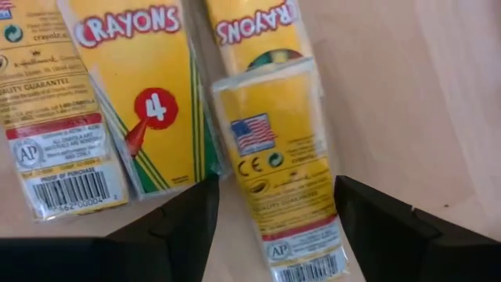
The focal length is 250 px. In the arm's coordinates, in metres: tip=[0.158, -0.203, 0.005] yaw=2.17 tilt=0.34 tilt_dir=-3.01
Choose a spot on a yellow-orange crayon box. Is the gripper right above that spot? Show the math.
Yellow-orange crayon box: at (258, 27)
Where the gripper would land: (276, 185)
Error right in the picture ≈ -0.011 m
Error up in the picture ≈ 0.061 m
Picture right, in the arm's axes = (cos(yaw), sin(yaw)) = (cos(2.17), sin(2.17)) = (-0.564, 0.826)
Picture up, in the arm's axes = (-sin(yaw), cos(yaw)) = (-0.826, -0.564)
Move = error right × picture right + error up × picture up = -0.011 × (-0.564, 0.826) + 0.061 × (-0.826, -0.564) = (-0.044, -0.043) m
Target = tip + move = (0.158, -0.203) + (-0.044, -0.043) = (0.114, -0.246) m
Length of the move = √((-0.044)² + (-0.043)²) = 0.062 m
Lined up (within 0.02 m)? 0.062 ≥ 0.02, so no
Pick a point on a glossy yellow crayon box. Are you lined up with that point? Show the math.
Glossy yellow crayon box: at (127, 31)
Where the gripper would land: (276, 185)
Error right in the picture ≈ -0.055 m
Error up in the picture ≈ 0.057 m
Picture right, in the arm's axes = (cos(yaw), sin(yaw)) = (cos(2.17), sin(2.17)) = (-0.564, 0.826)
Picture up, in the arm's axes = (-sin(yaw), cos(yaw)) = (-0.826, -0.564)
Move = error right × picture right + error up × picture up = -0.055 × (-0.564, 0.826) + 0.057 × (-0.826, -0.564) = (-0.016, -0.078) m
Target = tip + move = (0.158, -0.203) + (-0.016, -0.078) = (0.142, -0.281) m
Length of the move = √((-0.016)² + (-0.078)²) = 0.080 m
Lined up (within 0.02 m)? 0.080 ≥ 0.02, so no
